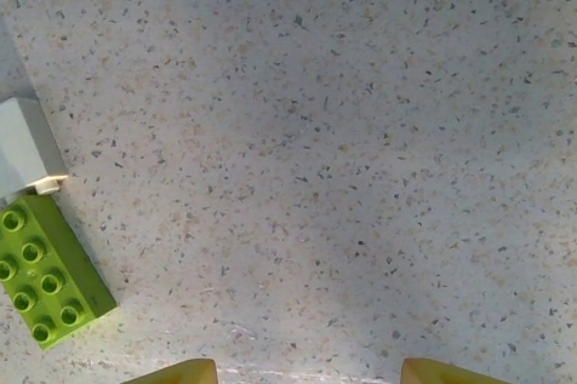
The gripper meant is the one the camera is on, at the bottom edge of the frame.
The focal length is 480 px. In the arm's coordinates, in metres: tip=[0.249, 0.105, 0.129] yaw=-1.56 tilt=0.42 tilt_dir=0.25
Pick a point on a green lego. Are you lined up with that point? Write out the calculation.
Green lego: at (52, 284)
Spot straight below the gripper: (335, 270)
Error right in the picture ~ -0.122 m
Error up in the picture ~ -0.004 m
Picture right, in the arm's axes = (cos(yaw), sin(yaw)) = (cos(-1.56), sin(-1.56)) = (0.011, -1.000)
Picture up, in the arm's axes = (-sin(yaw), cos(yaw)) = (1.000, 0.011)
Move = error right * picture right + error up * picture up = -0.122 * (0.011, -1.000) + (-0.004) * (1.000, 0.011) = (-0.005, 0.122) m
Goal = tip + move = (0.249, 0.105) + (-0.005, 0.122) = (0.244, 0.227) m
Distance to move = sqrt((-0.005)**2 + 0.122**2) = 0.122 m
Lined up (within 0.02 m)? 0.122 >= 0.02, so no
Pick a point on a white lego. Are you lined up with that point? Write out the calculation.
White lego: at (10, 141)
Spot straight below the gripper: (335, 270)
Error right in the picture ~ -0.141 m
Error up in the picture ~ 0.060 m
Picture right, in the arm's axes = (cos(yaw), sin(yaw)) = (cos(-1.56), sin(-1.56)) = (0.011, -1.000)
Picture up, in the arm's axes = (-sin(yaw), cos(yaw)) = (1.000, 0.011)
Move = error right * picture right + error up * picture up = -0.141 * (0.011, -1.000) + 0.060 * (1.000, 0.011) = (0.058, 0.142) m
Goal = tip + move = (0.249, 0.105) + (0.058, 0.142) = (0.307, 0.247) m
Distance to move = sqrt(0.058**2 + 0.142**2) = 0.153 m
Lined up (within 0.02 m)? 0.153 >= 0.02, so no
